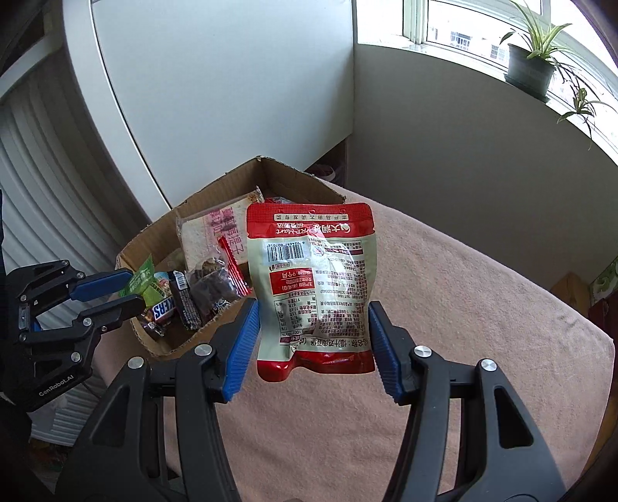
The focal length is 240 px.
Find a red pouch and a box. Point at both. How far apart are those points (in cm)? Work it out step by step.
Red pouch: at (312, 256), depth ≈ 12.2 cm
Box: at (273, 177), depth ≈ 33.5 cm
Gap in the image plane ≈ 11.7 cm
Depth gap = 33.5 - 12.2 = 21.3 cm
Straight-line distance = √(gap in the image plane² + depth gap²) = √(11.7² + 21.3²) = 24.3 cm
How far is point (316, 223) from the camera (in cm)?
13.3
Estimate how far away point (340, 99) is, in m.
0.58
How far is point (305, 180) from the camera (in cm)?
29.1
